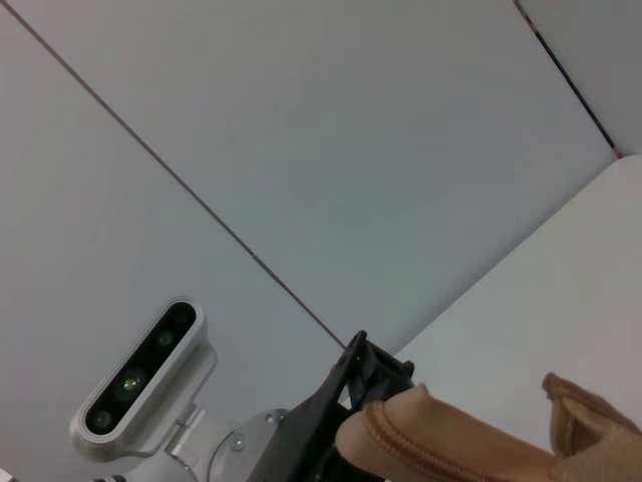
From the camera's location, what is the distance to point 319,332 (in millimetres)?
735

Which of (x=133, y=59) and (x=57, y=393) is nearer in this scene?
(x=133, y=59)

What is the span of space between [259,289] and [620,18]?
1.502 feet

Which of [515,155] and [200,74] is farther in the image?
[515,155]

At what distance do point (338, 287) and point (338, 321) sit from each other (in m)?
0.04

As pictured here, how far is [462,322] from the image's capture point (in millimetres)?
688

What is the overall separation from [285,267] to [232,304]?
0.247 ft

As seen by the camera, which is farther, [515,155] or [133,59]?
[515,155]

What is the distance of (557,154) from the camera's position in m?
0.72

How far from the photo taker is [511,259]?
0.72 m

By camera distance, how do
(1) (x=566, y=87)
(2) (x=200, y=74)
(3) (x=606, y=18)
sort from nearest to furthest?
(3) (x=606, y=18) < (2) (x=200, y=74) < (1) (x=566, y=87)

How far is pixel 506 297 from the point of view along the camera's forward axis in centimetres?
66.7

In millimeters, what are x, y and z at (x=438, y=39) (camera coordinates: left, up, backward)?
(-121, 221, -667)

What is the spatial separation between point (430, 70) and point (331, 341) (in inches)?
13.26

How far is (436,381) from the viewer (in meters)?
0.64

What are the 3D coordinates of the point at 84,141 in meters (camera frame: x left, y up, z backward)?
(0.251, 0.105, -0.633)

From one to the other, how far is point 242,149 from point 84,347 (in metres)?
0.29

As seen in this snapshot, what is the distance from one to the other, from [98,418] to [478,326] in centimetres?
43.2

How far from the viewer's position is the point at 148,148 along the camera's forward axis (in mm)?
647

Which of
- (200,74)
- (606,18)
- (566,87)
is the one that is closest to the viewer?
(606,18)

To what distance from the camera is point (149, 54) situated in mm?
624

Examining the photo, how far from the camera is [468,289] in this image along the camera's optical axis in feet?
2.46

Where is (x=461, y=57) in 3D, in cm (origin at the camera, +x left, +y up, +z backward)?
(-14.8, 20.4, -67.7)
